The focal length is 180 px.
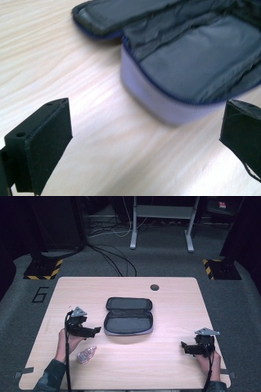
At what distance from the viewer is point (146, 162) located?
0.530 feet

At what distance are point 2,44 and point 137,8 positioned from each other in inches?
6.81

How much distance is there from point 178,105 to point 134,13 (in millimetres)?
122

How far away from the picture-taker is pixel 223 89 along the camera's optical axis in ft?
0.621

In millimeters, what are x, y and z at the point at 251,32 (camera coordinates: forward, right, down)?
(246, 170, -92)

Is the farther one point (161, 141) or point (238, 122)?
point (161, 141)

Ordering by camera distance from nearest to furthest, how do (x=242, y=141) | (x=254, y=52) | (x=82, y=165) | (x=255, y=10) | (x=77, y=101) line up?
(x=242, y=141) → (x=82, y=165) → (x=77, y=101) → (x=254, y=52) → (x=255, y=10)

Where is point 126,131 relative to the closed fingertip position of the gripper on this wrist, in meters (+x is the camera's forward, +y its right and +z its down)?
(0.062, -0.014, 0.027)

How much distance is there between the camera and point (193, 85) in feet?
0.639

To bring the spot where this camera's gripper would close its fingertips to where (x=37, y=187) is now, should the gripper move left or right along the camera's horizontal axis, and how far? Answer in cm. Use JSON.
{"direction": "left", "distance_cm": 4.6}

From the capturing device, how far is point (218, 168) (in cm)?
16.4

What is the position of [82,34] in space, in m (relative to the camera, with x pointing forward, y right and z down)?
(0.237, -0.064, -0.086)

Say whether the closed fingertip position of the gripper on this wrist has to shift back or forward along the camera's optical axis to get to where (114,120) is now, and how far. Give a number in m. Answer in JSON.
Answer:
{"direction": "forward", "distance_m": 0.067}

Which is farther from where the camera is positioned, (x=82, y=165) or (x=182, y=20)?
(x=182, y=20)

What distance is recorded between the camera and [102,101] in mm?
189

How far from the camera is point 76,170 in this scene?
0.153 meters

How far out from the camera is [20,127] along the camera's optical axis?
0.068 meters

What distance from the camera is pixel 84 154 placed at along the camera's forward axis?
16.0 cm

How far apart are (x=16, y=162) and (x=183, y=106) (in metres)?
0.121

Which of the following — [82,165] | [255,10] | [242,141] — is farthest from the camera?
[255,10]

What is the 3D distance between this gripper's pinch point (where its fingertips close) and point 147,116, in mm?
74

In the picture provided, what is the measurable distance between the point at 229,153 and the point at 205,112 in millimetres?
49

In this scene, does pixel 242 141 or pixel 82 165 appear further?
pixel 82 165

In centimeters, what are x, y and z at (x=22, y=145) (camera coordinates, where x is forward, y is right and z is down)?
(6.1, -3.8, 1.7)

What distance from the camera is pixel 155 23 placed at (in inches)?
8.51

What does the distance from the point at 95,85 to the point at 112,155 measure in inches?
3.13

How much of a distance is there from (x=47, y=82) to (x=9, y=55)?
0.210 ft
